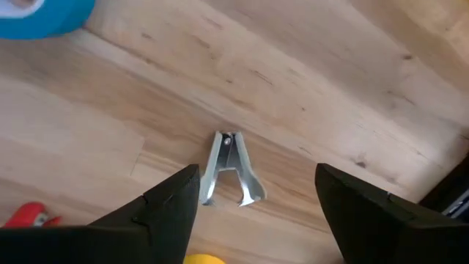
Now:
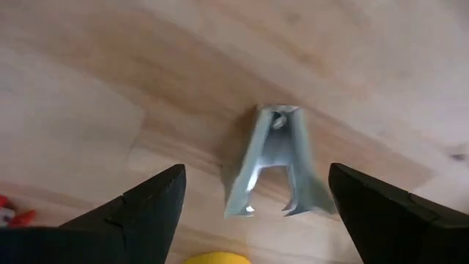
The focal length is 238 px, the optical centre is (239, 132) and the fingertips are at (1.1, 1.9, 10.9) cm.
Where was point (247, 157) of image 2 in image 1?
[209, 164]
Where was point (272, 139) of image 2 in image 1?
[223, 152]
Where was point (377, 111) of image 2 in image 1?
[293, 133]
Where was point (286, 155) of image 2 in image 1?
[233, 162]
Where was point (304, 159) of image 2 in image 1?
[246, 165]
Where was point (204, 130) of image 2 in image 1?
[181, 150]
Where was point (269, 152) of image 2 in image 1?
[222, 160]
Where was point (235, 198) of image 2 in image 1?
[200, 193]
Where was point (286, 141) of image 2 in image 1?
[233, 153]
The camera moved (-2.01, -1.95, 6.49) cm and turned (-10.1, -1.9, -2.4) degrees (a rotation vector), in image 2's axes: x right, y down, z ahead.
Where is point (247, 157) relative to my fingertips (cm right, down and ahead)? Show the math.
In image 1: (209, 164)
Lens distortion: small
With the camera's turn undone = (209, 164) rotated by (10.1, 1.9, 2.4) degrees = (217, 121)
Shift in y = 121 − 157 = -36 px
Pixels from centre = 121 − 132 = -11 px
Depth = (focal length × move down − pixels from centre × move ahead) / shift = (238 × (-1.95) − (-11) × 6.49) / (-36) = (-464.1 − (-71.39)) / (-36) = -392.71 / (-36) = 10.9 cm
Right of the camera = (x − centre x) × depth / focal length = (247 − 239) × 10.9 / 238 = 0.4 cm
Down from the camera = (y − centre y) × depth / focal length = (157 − 132) × 10.9 / 238 = 1.1 cm
From the fingertips = (right, down, depth) − fingertips = (0.4, 1.1, 10.9) − (1.1, 1.9, 10.9) = (-0.7, -0.8, 0.0) cm
Would closing now pinch that exact spot? yes
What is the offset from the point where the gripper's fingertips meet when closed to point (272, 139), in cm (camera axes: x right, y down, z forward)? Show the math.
In image 1: (223, 152)
Lens distortion: small
With the camera's turn undone = (223, 152) rotated by (10.1, 1.9, 2.4) degrees = (231, 109)
Shift in x = 231 − 272 = -41 px
Pixels from centre = 231 − 239 = -8 px
Depth = (focal length × move right − pixels from centre × move ahead) / shift = (238 × (-2.01) − (-8) × 6.49) / (-41) = (-478.38 − (-51.92)) / (-41) = -426.46 / (-41) = 10.4 cm
Right of the camera = (x − centre x) × depth / focal length = (272 − 239) × 10.4 / 238 = 1.4 cm
Down from the camera = (y − centre y) × depth / focal length = (139 − 132) × 10.4 / 238 = 0.3 cm
From the fingertips = (right, down, depth) − fingertips = (1.4, 0.3, 10.4) − (1.1, 1.9, 10.9) = (0.3, -1.6, -0.5) cm
Would closing now pinch that exact spot? maybe
